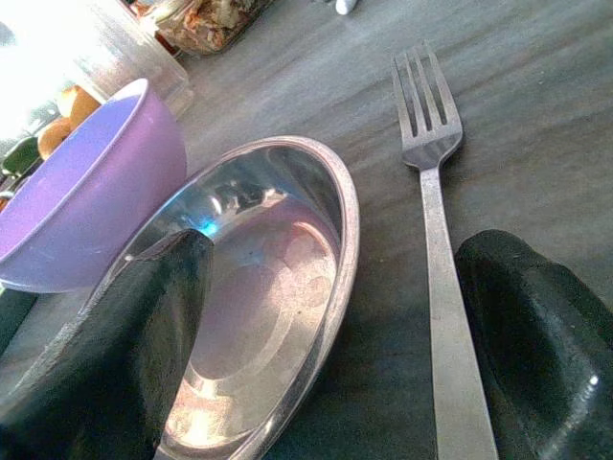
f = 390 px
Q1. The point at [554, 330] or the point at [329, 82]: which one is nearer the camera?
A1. the point at [554, 330]

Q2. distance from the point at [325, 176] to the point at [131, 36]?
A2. about 295 mm

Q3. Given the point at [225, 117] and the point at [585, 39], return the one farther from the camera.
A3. the point at [225, 117]

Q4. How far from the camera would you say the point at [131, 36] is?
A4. about 331 mm

